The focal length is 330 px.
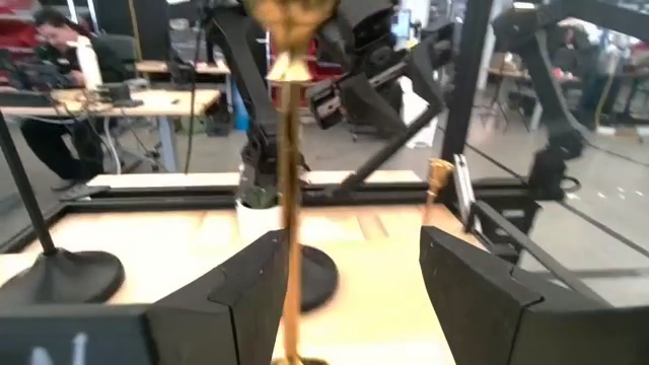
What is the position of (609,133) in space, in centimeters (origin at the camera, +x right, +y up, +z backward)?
(384.2, 70.8, -440.8)

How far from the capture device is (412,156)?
3435mm

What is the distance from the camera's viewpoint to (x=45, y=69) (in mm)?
1817

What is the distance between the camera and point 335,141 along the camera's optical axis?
3831 mm

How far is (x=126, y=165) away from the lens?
2388 millimetres

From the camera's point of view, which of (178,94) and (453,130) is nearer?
(453,130)

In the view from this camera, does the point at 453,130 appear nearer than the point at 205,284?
No

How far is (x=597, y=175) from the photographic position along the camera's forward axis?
3152 mm

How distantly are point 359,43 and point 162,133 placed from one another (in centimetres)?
196.5

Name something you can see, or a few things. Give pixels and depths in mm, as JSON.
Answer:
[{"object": "desk", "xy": [152, 102], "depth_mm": 1832}]

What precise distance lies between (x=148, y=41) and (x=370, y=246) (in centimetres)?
483.7

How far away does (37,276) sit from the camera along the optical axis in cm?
20.2

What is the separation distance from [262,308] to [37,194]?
10.221ft

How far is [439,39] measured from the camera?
1.215 ft

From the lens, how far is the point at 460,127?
0.61 m

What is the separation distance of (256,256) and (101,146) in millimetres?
2280

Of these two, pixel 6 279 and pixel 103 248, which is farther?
pixel 103 248

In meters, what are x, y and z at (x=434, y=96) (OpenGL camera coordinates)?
(0.110, 0.091, -0.335)
